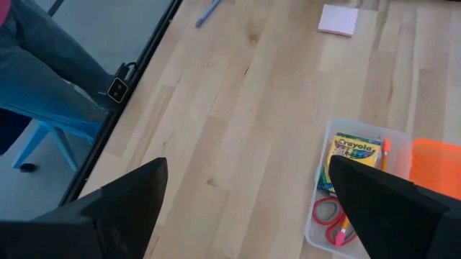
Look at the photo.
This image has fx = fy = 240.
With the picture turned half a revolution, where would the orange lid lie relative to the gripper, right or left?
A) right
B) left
B
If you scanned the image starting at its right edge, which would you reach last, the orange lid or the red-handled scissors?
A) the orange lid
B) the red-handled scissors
B
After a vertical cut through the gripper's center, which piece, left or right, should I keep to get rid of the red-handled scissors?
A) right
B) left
B
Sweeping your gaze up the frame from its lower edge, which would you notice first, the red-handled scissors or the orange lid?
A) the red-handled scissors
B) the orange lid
A
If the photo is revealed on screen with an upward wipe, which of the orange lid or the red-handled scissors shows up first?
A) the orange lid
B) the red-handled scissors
B
